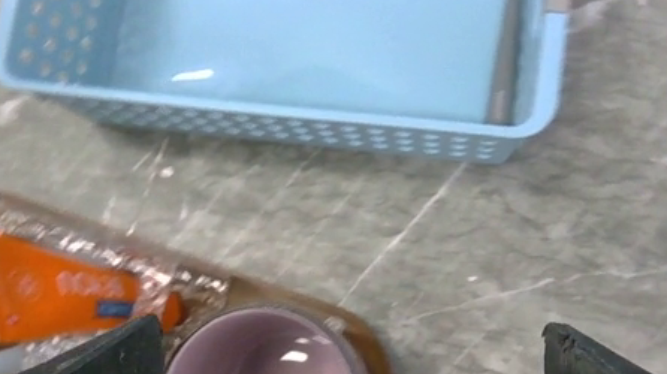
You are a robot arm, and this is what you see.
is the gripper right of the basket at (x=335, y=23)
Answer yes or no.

yes

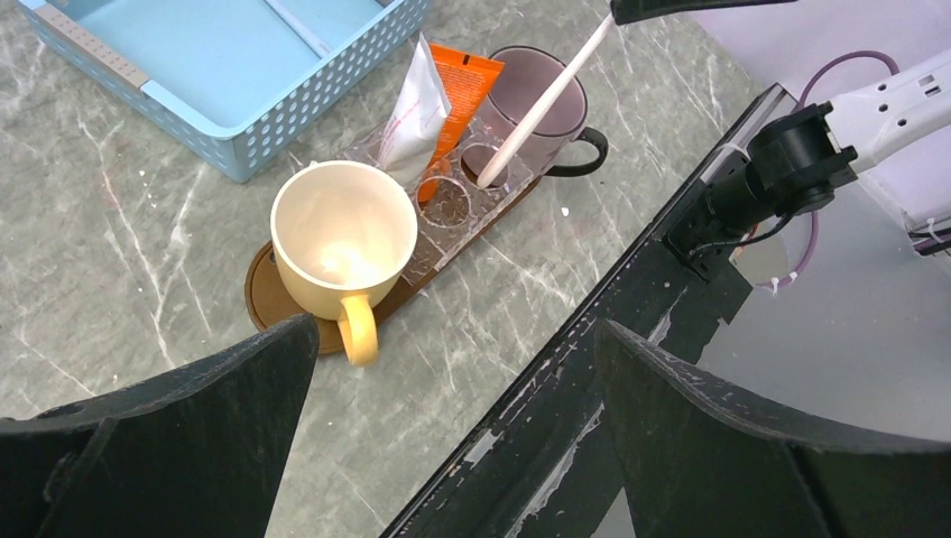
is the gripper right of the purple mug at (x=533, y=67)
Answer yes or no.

no

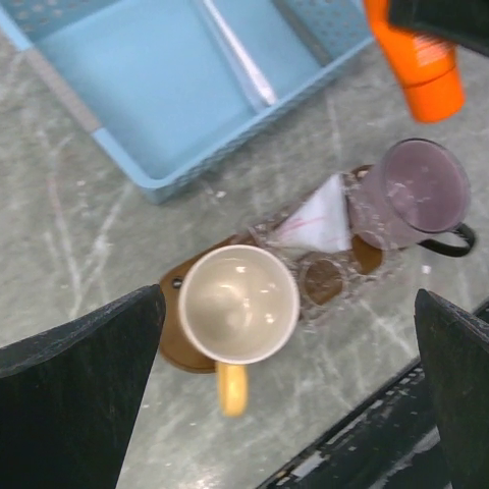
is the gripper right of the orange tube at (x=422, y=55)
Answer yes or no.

no

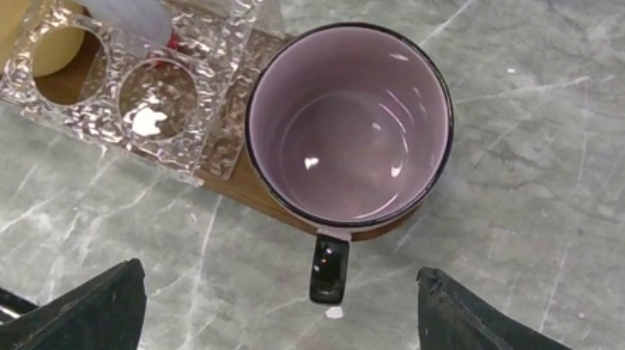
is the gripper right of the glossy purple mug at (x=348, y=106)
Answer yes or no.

no

